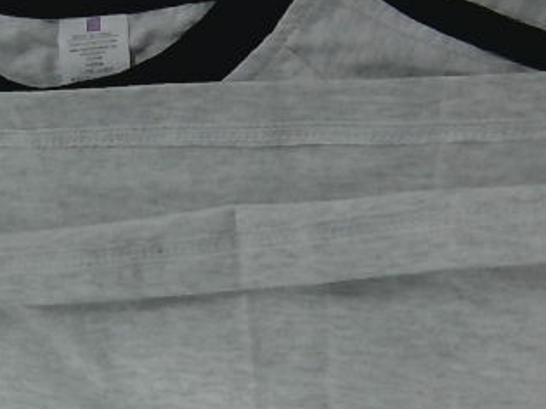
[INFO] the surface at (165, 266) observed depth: 29 centimeters
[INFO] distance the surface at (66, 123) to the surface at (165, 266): 6 centimeters
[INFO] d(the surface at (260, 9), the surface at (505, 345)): 14 centimeters
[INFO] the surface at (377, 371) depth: 28 centimeters
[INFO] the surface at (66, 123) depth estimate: 28 centimeters
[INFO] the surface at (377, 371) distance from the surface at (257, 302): 5 centimeters
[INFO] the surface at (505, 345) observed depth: 28 centimeters
